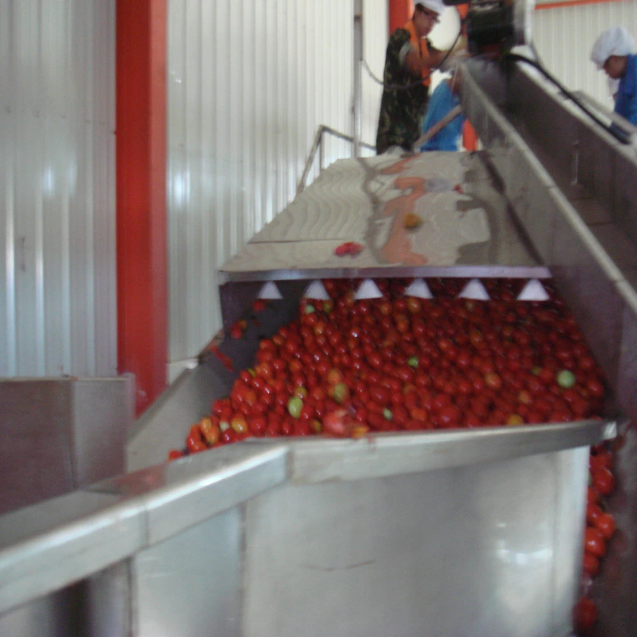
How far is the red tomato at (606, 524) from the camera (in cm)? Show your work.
Opposite edges: (598, 515), (613, 535)
Actual size ≈ 8.2 cm
Apparent size = √((613 − 598)² + (535 − 515)²) = 25 px
Focal length ≈ 590 px
Distance = focal length × actual size ÷ apparent size = 590 × 8.2 ÷ 25 = 193.5 cm
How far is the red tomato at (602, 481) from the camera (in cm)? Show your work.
Opposite edges: (603, 467), (603, 495)
Actual size ≈ 9.5 cm
Apparent size = 495 − 467 = 28 px
Distance = focal length × actual size ÷ apparent size = 590 × 9.5 ÷ 28 = 200.2 cm
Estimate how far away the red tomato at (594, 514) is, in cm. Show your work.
Opposite edges: (593, 503), (593, 526)
Actual size ≈ 7.8 cm
Apparent size = 526 − 503 = 23 px
Distance = focal length × actual size ÷ apparent size = 590 × 7.8 ÷ 23 = 200.1 cm
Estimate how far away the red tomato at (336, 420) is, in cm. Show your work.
Opposite edges: (339, 408), (339, 436)
Actual size ≈ 7.7 cm
Apparent size = 436 − 408 = 28 px
Distance = focal length × actual size ÷ apparent size = 590 × 7.7 ÷ 28 = 162.2 cm
